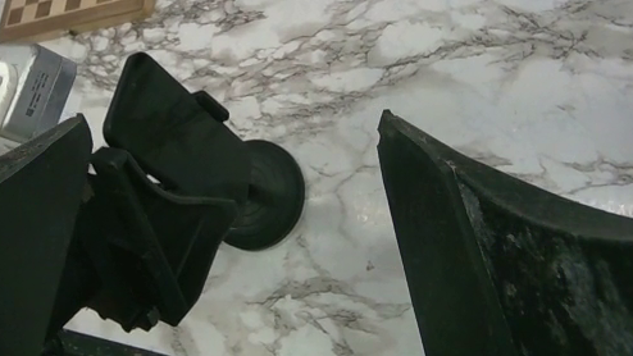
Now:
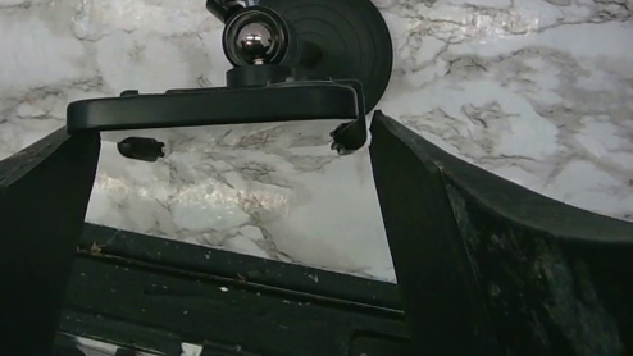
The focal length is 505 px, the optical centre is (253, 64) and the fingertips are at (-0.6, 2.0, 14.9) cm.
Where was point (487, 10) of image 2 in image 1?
[525, 177]
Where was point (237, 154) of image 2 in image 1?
[330, 302]
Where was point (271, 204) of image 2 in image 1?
[360, 349]
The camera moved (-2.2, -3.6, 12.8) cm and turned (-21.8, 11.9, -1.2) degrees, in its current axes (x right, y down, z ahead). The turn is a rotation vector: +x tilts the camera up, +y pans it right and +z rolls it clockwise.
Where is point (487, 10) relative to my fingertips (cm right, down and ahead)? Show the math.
Match in image 1: (525, 177)
Lens distortion: small
With the camera's turn undone = (525, 177) rotated by (21.8, -11.9, 1.2) degrees = (398, -15)
Parallax in x = 398 − 487 = -89 px
Pixels from centre = 398 − 253 = 145 px
Depth = (focal length × move right − pixels from centre × move ahead) ÷ parallax = (505 × (-2.2) − 145 × 12.8) ÷ (-89) = (-1111 − 1856) ÷ (-89) = -2967 ÷ (-89) = 33.3 cm
Right of the camera = (x − centre x) × depth ÷ focal length = (487 − 253) × 33.3 ÷ 505 = 15.4 cm
Down from the camera = (y − centre y) × depth ÷ focal length = (10 − 64) × 33.3 ÷ 505 = -3.6 cm
From the fingertips = (right, down, depth) − fingertips = (15.4, -3.6, 33.3) − (-0.6, 2.0, 14.9) = (16.0, -5.6, 18.4) cm
Between the fingers? no
